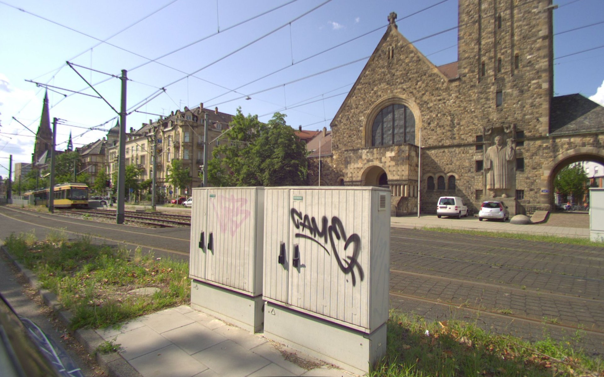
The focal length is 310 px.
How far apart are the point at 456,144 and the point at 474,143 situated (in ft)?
4.89

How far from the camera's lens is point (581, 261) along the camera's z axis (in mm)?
7287

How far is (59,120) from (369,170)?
2848 centimetres

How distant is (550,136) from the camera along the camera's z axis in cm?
2576

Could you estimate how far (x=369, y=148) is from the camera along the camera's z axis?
32.8 metres

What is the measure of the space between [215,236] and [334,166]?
30.7m

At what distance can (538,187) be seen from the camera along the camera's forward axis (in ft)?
85.9

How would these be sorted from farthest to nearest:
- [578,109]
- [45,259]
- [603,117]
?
[578,109], [603,117], [45,259]

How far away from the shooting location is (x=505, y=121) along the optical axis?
91.6 feet

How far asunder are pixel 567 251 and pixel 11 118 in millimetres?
33231

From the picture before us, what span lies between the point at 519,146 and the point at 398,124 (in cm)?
1189

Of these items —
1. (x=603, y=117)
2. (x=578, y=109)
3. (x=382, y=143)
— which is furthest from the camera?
(x=382, y=143)

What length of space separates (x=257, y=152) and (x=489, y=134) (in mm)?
25073

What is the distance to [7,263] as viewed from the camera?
660cm

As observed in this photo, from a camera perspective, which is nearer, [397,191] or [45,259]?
[45,259]

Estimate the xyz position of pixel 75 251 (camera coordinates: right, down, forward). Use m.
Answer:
(-5.01, 1.41, 7.09)

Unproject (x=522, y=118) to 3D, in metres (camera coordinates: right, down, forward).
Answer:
(19.44, -5.78, 27.07)

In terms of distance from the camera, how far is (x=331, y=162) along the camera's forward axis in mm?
40777

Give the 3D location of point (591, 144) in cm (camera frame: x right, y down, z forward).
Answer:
(2262, -324, 2413)

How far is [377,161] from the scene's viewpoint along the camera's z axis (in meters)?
32.3

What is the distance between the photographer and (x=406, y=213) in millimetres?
29513

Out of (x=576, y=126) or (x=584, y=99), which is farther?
(x=584, y=99)

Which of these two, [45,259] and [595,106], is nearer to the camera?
[45,259]
